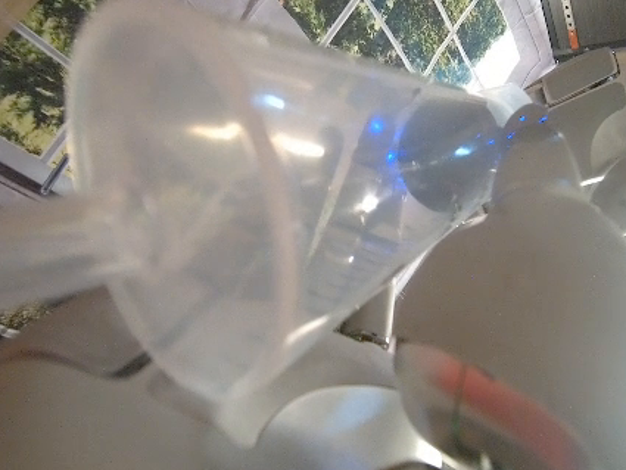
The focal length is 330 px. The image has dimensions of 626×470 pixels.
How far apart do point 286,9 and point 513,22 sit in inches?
22.33

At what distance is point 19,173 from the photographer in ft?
1.55

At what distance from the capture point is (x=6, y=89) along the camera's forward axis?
1.471 ft

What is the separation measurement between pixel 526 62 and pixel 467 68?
0.704ft

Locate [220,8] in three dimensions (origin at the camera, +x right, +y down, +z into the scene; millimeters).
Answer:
(-131, -307, 514)

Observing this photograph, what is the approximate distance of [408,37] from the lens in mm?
648

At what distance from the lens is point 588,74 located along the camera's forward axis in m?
0.22

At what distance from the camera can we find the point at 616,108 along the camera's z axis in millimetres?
217

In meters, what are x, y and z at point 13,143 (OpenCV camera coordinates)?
(-0.365, -0.104, 0.463)

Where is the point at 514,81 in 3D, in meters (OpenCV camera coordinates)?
(0.523, -0.365, 0.800)

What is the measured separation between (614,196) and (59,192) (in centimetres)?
62.1

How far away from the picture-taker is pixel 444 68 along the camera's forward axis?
0.70m

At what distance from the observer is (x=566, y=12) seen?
160.5 cm

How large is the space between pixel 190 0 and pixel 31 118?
249mm

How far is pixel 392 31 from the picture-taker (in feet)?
2.07

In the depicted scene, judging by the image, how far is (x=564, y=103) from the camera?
0.23 metres
